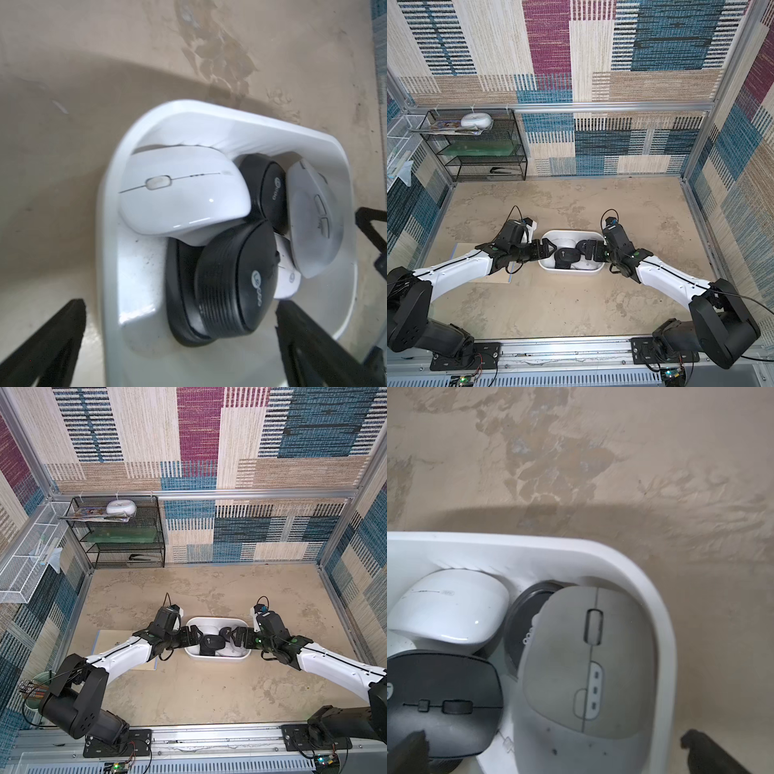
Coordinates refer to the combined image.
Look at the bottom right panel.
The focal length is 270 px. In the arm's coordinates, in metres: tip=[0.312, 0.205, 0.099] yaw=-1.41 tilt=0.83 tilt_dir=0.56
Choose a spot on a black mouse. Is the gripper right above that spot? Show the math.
Black mouse: pixel (430, 699)
Spot straight below the gripper: (576, 740)
Offset right in the image ≈ -0.092 m
Offset up in the image ≈ 0.012 m
Image right, in the arm's axes = (cos(yaw), sin(yaw)) = (cos(-1.41), sin(-1.41)) = (0.160, -0.987)
Image up, in the arm's axes = (-sin(yaw), cos(yaw)) = (0.987, 0.160)
Move = offset right × image right + offset up × image up = -0.092 × (0.160, -0.987) + 0.012 × (0.987, 0.160) = (-0.003, 0.093) m
Target = tip + move = (0.312, 0.205) + (-0.003, 0.093) = (0.309, 0.298) m
Distance to move = √((-0.003)² + 0.093²) = 0.093 m
Lined up (within 0.02 m)? 0.093 ≥ 0.02, so no
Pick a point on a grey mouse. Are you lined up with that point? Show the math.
Grey mouse: pixel (585, 691)
Spot straight below the gripper: (576, 740)
Offset right in the image ≈ 0.004 m
Offset up in the image ≈ 0.018 m
Image right, in the arm's axes = (cos(yaw), sin(yaw)) = (cos(-1.41), sin(-1.41)) = (0.160, -0.987)
Image up, in the arm's axes = (-sin(yaw), cos(yaw)) = (0.987, 0.160)
Move = offset right × image right + offset up × image up = 0.004 × (0.160, -0.987) + 0.018 × (0.987, 0.160) = (0.018, -0.001) m
Target = tip + move = (0.312, 0.205) + (0.018, -0.001) = (0.330, 0.204) m
Distance to move = √(0.018² + (-0.001)²) = 0.018 m
Lined up (within 0.02 m)? 0.018 < 0.02, so yes
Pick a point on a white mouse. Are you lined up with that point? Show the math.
White mouse: pixel (446, 608)
Spot straight below the gripper: (576, 740)
Offset right in the image ≈ -0.102 m
Offset up in the image ≈ 0.067 m
Image right, in the arm's axes = (cos(yaw), sin(yaw)) = (cos(-1.41), sin(-1.41)) = (0.160, -0.987)
Image up, in the arm's axes = (-sin(yaw), cos(yaw)) = (0.987, 0.160)
Move = offset right × image right + offset up × image up = -0.102 × (0.160, -0.987) + 0.067 × (0.987, 0.160) = (0.050, 0.111) m
Target = tip + move = (0.312, 0.205) + (0.050, 0.111) = (0.362, 0.316) m
Distance to move = √(0.050² + 0.111²) = 0.122 m
Lined up (within 0.02 m)? 0.122 ≥ 0.02, so no
